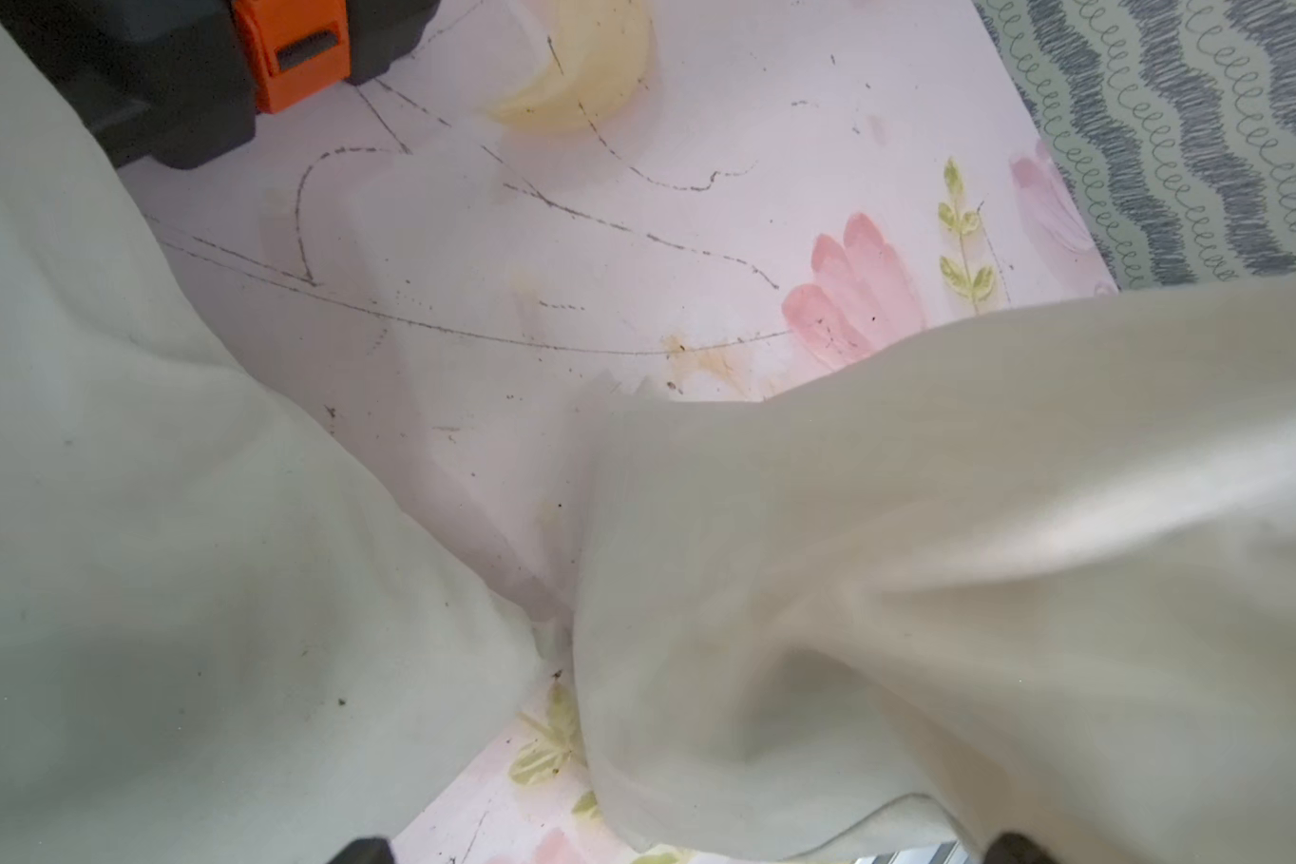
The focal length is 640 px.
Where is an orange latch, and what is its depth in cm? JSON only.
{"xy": [291, 23], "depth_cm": 21.6}
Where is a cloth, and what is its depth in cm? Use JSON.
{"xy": [144, 664], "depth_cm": 14.1}
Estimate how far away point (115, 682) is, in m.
0.138
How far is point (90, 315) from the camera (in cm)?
14.3
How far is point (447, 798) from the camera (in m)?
0.258
